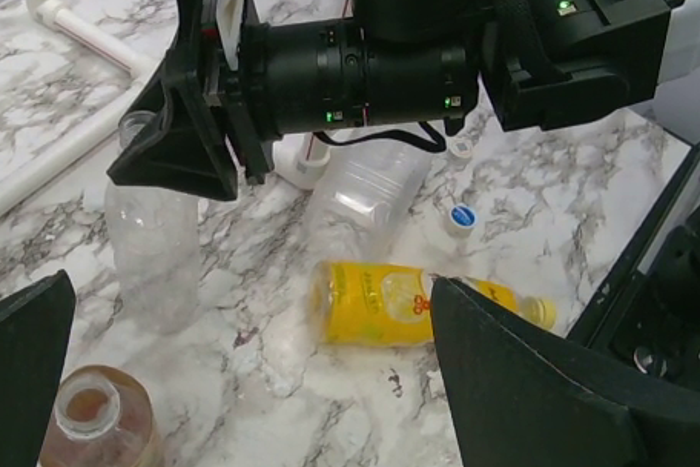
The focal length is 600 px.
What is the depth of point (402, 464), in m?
0.473
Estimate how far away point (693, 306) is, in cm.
55.6
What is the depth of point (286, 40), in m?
0.292
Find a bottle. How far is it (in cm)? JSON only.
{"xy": [152, 221], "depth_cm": 38.4}
